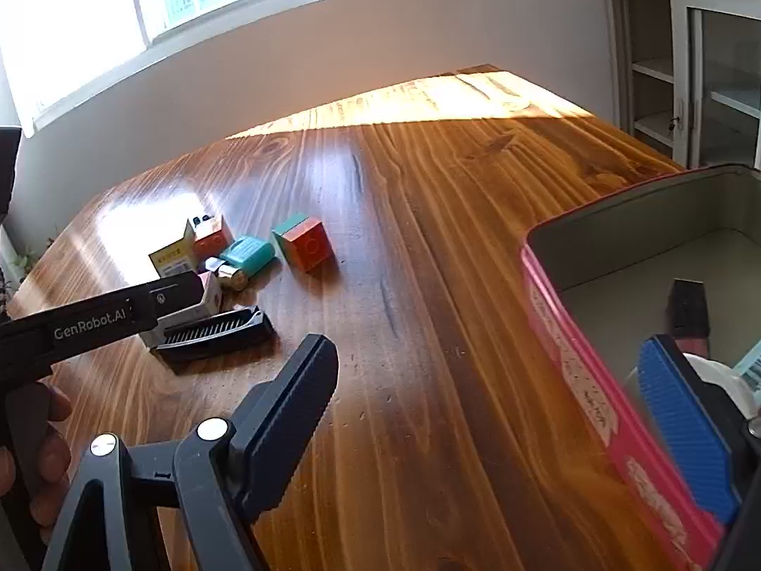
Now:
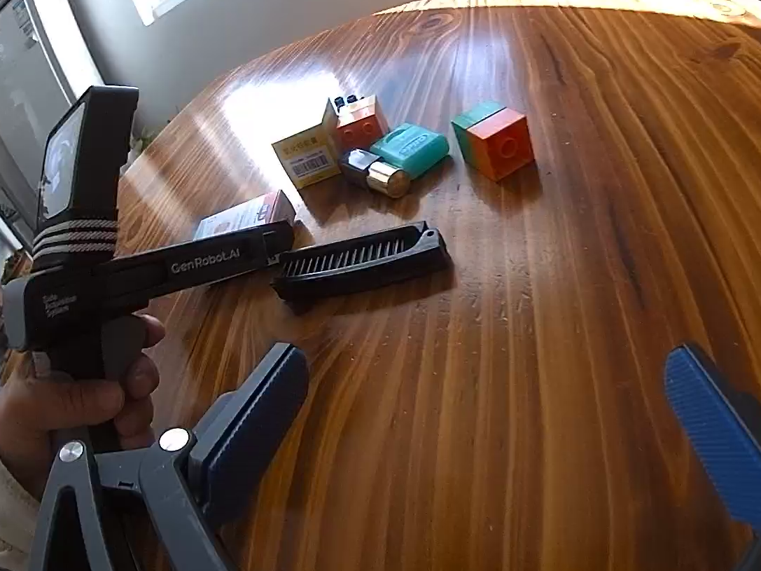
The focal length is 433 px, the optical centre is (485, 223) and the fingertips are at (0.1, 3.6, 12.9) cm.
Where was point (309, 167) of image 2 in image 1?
[176, 272]
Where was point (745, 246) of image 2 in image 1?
[477, 289]
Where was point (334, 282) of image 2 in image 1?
[199, 348]
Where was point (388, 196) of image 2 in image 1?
[233, 289]
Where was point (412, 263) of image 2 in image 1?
[248, 334]
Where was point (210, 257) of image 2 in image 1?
[94, 320]
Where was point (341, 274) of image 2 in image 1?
[203, 342]
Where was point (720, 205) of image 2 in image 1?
[463, 264]
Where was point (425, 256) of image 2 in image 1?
[255, 328]
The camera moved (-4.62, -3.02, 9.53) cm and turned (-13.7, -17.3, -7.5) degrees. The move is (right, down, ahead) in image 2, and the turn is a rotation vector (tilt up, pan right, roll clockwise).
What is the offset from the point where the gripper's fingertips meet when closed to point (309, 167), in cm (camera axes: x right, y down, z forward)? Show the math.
Same point in image 1: (176, 272)
Lens distortion: too large to triangulate
Depth ~ 29.9 cm
Right of the camera ~ -13.0 cm
Down from the camera ~ -4.2 cm
From the fingertips = (right, down, depth) - fingertips = (-13.0, -4.2, 29.9) - (0.1, 3.6, 12.9) = (-13.1, -7.8, 17.0) cm
Between the fingers? no
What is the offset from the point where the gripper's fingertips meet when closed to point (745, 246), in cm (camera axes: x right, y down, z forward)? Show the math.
Same point in image 1: (477, 289)
Lens distortion: too large to triangulate
Depth ~ 18.0 cm
Right of the camera ~ 12.5 cm
Down from the camera ~ 1.1 cm
From the fingertips = (right, down, depth) - fingertips = (12.5, 1.1, 18.0) - (0.1, 3.6, 12.9) = (12.4, -2.5, 5.1) cm
Between the fingers? no
